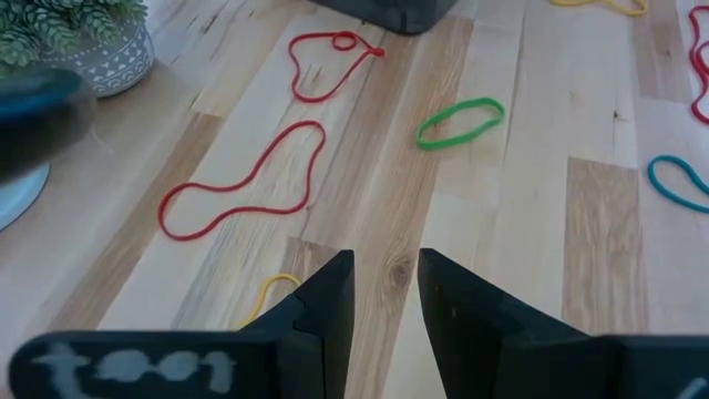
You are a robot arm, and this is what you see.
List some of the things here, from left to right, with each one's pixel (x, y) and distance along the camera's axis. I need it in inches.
- potted succulent plant: [106, 42], 10.6 in
- red rubber band: [341, 40], 13.2 in
- teal rubber band: [424, 145], 10.5 in
- teal rubber band: [682, 164], 9.7 in

